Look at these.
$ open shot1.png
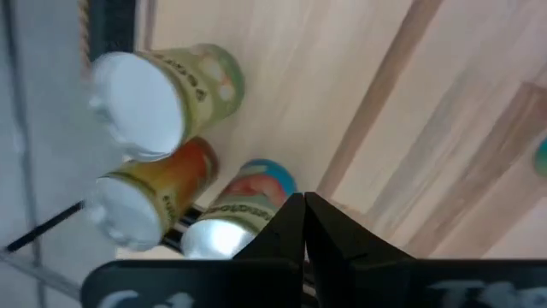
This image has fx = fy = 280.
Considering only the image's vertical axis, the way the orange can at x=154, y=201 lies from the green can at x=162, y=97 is down.
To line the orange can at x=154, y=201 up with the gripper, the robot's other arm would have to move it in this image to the right.
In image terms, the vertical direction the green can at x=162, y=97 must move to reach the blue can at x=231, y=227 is down.
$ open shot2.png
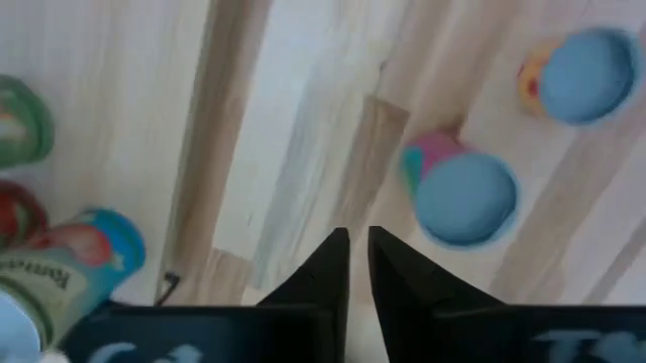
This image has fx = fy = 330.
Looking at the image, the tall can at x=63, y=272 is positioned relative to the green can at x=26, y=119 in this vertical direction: down.
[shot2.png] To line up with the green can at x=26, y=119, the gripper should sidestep left.
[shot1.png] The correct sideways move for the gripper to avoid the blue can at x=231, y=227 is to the right.
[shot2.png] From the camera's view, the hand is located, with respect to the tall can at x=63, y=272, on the right.
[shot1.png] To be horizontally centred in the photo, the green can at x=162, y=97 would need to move right.
